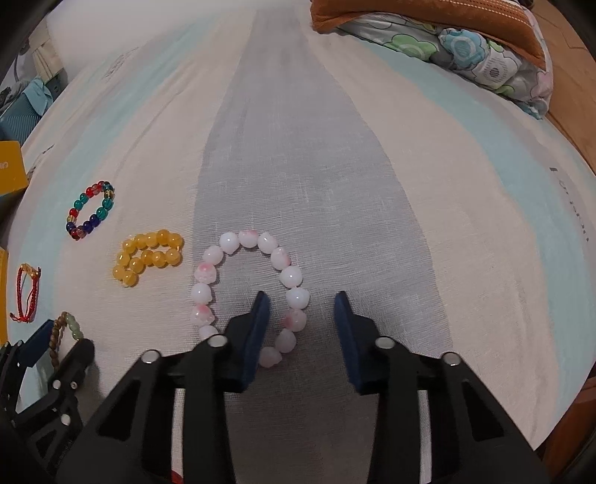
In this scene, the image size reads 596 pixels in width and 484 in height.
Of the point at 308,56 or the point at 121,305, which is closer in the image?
the point at 121,305

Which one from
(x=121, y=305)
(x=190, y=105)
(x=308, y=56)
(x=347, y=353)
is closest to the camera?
(x=347, y=353)

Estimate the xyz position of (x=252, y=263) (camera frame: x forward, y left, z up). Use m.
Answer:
(0.126, 0.028, -0.011)

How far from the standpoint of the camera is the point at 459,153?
18.5cm

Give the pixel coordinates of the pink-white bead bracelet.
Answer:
(209,276)

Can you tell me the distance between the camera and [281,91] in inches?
8.92

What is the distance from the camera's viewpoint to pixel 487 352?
0.330 ft

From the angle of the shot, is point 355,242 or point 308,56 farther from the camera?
point 308,56

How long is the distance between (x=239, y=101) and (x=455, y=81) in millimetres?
482

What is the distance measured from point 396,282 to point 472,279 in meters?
0.06

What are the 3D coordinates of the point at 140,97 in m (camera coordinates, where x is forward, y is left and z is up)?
(0.259, 0.282, 0.251)

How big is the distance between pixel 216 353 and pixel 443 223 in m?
0.16

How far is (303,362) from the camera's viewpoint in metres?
0.10

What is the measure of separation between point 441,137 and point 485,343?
20.2cm

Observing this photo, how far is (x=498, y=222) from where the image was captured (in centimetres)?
14.5

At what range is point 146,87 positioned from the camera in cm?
28.0

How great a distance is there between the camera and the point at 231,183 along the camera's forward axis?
0.15m

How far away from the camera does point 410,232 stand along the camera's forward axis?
138 millimetres
